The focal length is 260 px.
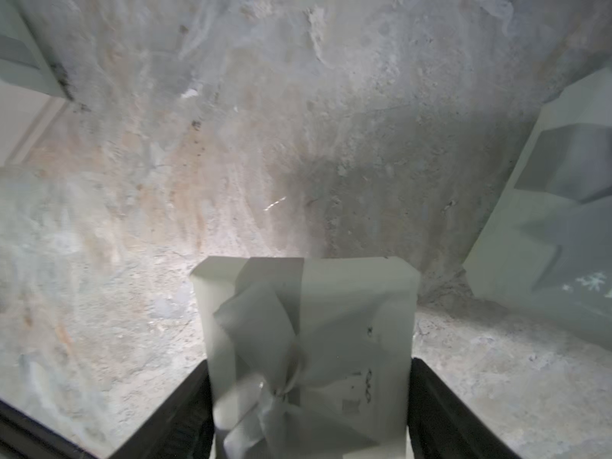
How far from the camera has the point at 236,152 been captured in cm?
14.9

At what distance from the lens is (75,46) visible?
0.17 m

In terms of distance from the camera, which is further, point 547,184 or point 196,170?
point 196,170

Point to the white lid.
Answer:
(350, 310)

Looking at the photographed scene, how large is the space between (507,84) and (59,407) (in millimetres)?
383

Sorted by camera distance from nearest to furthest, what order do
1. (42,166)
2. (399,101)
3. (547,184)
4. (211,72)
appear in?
(547,184)
(399,101)
(211,72)
(42,166)

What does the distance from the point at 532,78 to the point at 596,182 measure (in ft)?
0.19

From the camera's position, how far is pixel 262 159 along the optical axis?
5.74 inches

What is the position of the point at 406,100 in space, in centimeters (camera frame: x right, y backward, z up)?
(4.8, -12.3, 5.8)

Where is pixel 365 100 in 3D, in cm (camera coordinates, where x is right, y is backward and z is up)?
(3.0, -12.7, 6.0)

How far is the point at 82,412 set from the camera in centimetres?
21.9

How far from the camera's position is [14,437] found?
0.25 m

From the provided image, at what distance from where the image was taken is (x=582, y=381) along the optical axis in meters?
0.12

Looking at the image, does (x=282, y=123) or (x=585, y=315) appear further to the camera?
(x=282, y=123)

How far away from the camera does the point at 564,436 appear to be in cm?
12.5

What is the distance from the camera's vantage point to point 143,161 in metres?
0.17

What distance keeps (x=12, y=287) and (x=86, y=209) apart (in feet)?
0.38

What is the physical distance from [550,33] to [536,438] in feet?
0.57
